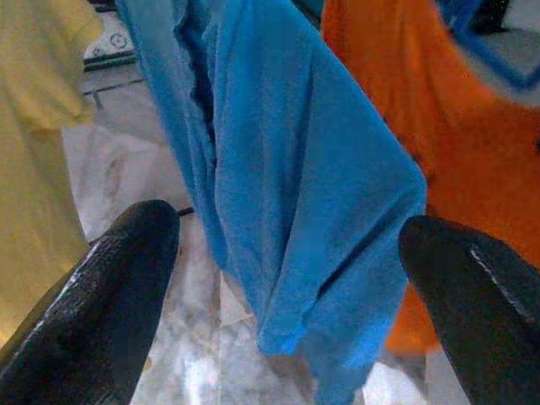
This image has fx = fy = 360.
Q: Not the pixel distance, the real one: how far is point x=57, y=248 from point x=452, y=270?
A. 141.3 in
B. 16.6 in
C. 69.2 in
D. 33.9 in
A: B
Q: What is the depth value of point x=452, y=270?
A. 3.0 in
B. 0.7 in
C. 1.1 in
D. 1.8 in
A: A
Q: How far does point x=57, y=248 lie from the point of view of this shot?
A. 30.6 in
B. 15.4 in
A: B
